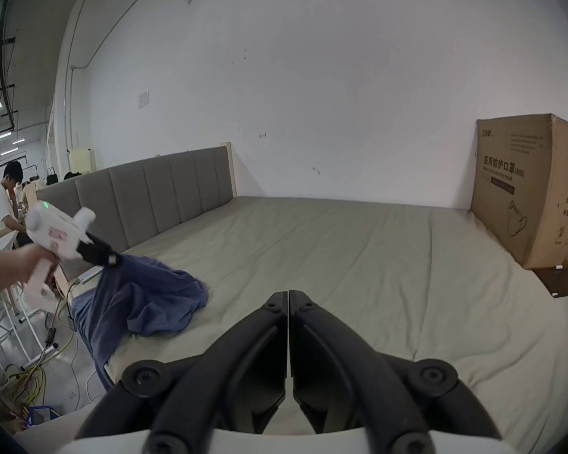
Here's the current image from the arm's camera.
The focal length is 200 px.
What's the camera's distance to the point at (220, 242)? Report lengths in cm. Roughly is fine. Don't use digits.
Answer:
seventy-four centimetres
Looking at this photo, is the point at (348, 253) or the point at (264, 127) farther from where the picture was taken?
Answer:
the point at (264, 127)
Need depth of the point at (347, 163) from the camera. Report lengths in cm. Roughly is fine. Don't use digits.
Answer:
one hundred four centimetres
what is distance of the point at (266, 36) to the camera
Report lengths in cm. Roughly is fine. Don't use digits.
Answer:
eighty-seven centimetres
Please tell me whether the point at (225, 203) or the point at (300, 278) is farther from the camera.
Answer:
the point at (225, 203)
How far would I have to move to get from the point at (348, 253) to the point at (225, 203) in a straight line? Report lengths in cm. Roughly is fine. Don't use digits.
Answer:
ninety-three centimetres
